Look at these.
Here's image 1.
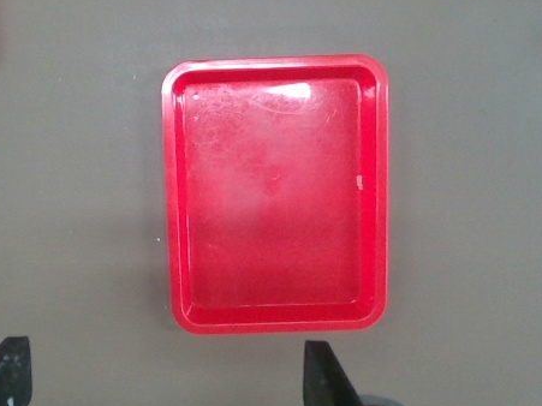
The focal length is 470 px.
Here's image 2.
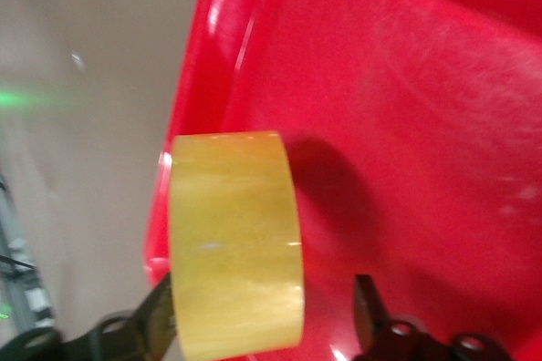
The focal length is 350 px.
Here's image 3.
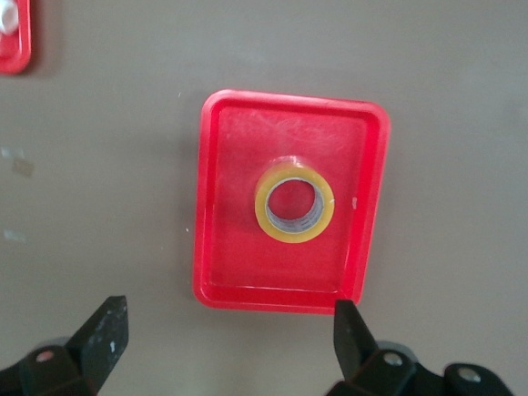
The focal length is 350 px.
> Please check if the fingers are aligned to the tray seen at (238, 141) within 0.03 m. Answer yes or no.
No
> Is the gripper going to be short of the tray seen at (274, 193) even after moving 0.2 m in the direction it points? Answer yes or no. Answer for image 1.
Yes
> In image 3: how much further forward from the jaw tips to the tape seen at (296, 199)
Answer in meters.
0.382
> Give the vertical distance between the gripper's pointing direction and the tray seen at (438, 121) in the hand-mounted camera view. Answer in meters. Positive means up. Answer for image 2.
0.077
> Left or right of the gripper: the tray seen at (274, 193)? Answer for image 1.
right
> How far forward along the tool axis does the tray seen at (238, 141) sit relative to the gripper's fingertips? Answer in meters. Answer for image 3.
0.369
